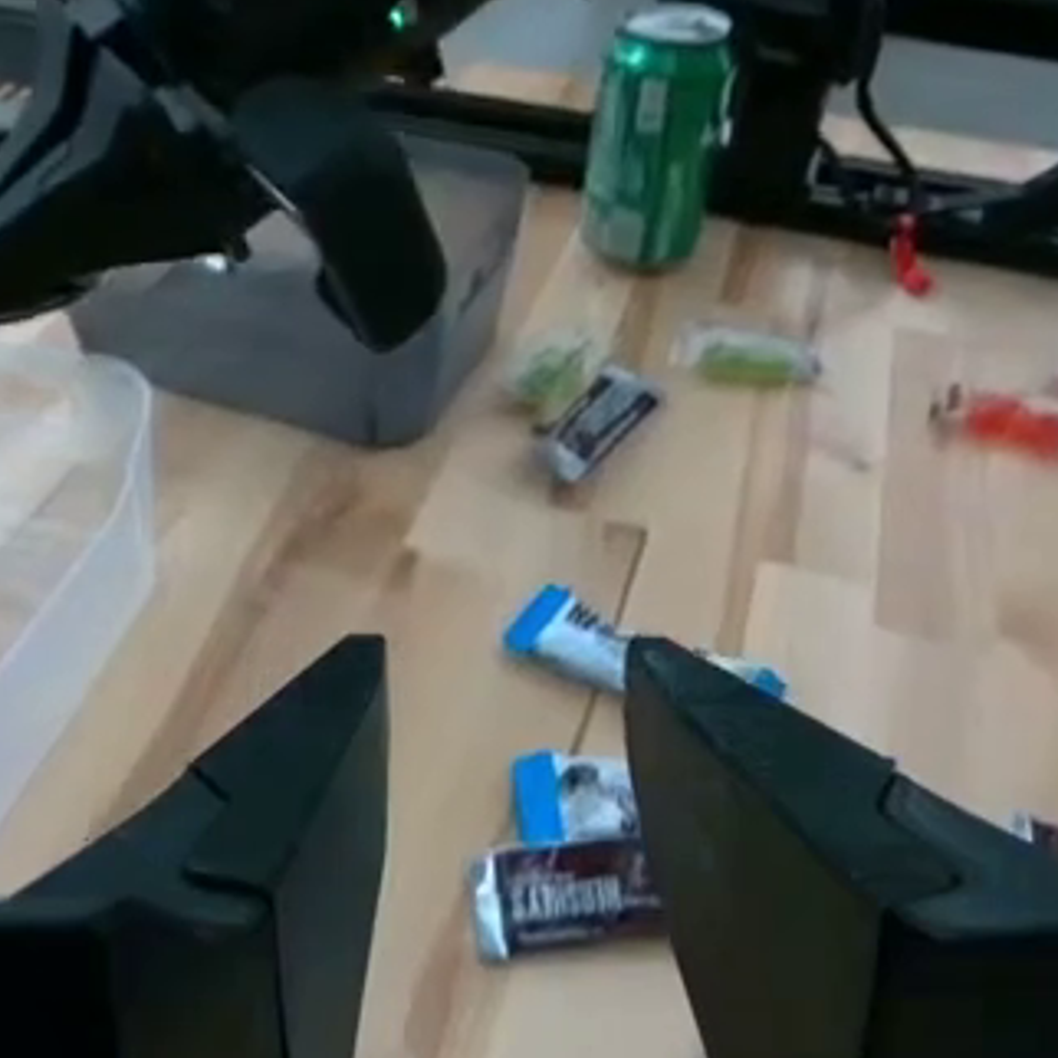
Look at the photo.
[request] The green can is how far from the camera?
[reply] 50.7 centimetres.
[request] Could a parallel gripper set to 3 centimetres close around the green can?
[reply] No.
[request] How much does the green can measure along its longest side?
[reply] 12.9 centimetres.
